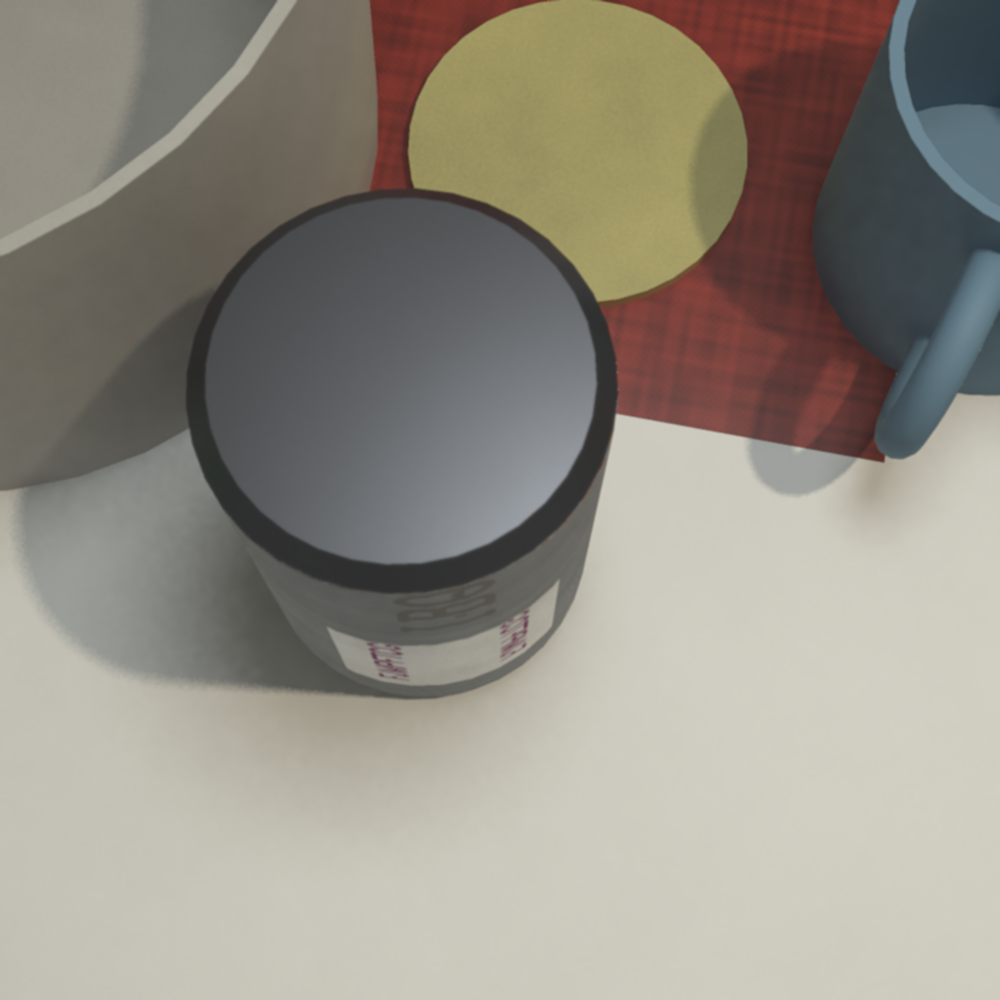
**What's the depth of the coaster near (588, 139) in this frame? No need to be exact.**
About 40 centimeters.

**What's the depth of the mug near (921, 215) in this frame? No need to be exact.**
About 33 centimeters.

**What's the depth of the can near (408, 432) in this frame? No need to be exact.**
About 26 centimeters.

**From this photo, how wide is the can near (408, 432)? No need to be exact.**
About 7 centimeters.

